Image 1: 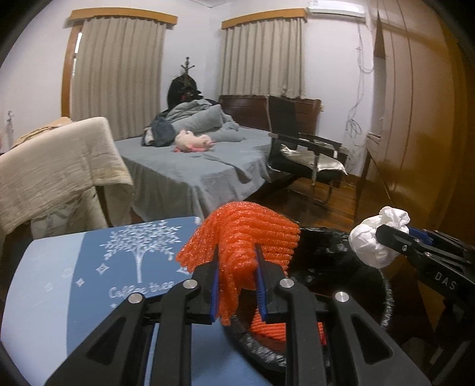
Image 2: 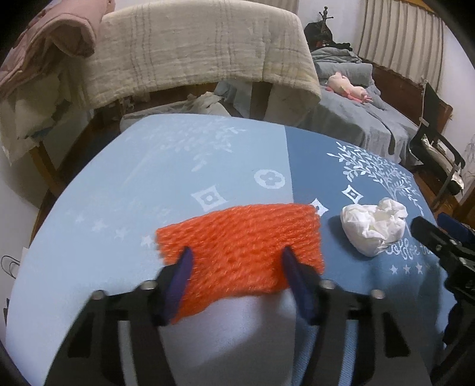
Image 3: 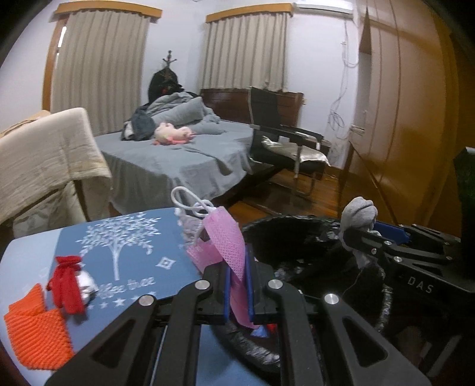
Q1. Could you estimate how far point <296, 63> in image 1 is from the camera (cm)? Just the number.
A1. 190

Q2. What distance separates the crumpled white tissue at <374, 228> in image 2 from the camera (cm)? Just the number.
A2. 12

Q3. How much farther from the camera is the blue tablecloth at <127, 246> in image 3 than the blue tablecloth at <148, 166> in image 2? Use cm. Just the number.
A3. 12

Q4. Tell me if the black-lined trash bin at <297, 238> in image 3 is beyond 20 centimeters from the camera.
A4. yes

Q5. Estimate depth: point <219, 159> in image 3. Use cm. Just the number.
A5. 107

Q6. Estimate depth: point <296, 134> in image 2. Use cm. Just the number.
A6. 26

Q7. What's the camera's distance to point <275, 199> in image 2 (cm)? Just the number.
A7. 17

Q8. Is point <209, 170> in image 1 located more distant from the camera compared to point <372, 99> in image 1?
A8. no

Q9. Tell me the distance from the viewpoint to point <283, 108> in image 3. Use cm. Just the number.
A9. 219

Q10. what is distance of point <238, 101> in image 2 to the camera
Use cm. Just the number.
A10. 153

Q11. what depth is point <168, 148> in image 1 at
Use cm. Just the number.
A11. 139

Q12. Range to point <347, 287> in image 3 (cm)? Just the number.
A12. 31

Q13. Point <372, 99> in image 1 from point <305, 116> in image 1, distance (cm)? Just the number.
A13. 102

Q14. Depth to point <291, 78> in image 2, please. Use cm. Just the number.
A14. 42

